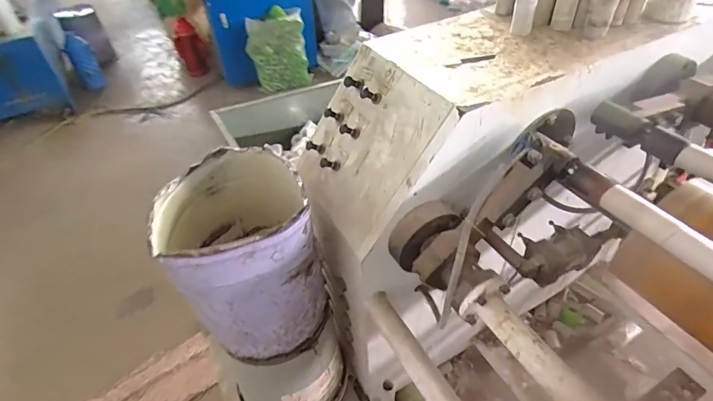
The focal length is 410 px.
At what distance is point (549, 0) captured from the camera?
832 millimetres

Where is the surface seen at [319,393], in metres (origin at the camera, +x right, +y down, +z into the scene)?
(-0.094, 0.489, 1.046)

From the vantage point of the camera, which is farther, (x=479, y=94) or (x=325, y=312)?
(x=325, y=312)

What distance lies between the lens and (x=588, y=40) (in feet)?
2.670

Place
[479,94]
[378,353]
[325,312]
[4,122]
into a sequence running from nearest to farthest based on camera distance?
[479,94], [325,312], [378,353], [4,122]

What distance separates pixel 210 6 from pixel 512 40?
2.106m

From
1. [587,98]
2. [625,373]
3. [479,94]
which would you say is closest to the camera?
[479,94]

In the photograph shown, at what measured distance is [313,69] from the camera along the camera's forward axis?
2751mm

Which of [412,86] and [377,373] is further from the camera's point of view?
[377,373]

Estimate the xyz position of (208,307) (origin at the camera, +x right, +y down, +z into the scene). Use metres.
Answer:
(-0.258, 0.187, 0.725)

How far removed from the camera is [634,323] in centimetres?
136.0

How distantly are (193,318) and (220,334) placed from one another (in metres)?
1.273

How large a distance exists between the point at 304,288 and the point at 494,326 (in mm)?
354

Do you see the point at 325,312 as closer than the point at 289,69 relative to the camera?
Yes

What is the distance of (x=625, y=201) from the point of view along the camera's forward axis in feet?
1.921

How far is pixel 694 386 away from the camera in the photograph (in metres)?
0.685

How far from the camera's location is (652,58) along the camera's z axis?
817 millimetres

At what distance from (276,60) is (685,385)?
94.46 inches

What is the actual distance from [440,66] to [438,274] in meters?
0.382

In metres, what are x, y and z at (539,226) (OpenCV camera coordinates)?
(0.446, 0.062, 1.008)

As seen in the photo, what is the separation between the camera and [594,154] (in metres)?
0.941

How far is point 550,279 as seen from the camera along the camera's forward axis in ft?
2.386

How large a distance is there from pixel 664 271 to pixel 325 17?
2.553m
